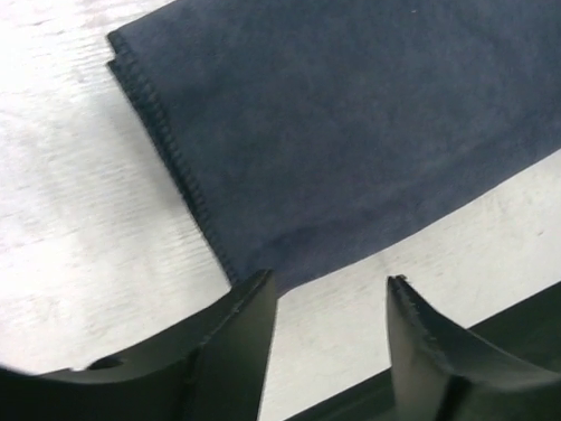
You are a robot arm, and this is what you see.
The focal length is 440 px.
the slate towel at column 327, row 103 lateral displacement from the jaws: Left by 0.6 cm
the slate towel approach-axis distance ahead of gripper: 12.7 cm
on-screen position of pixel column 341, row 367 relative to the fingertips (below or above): Below
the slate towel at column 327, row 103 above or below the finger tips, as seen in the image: Above
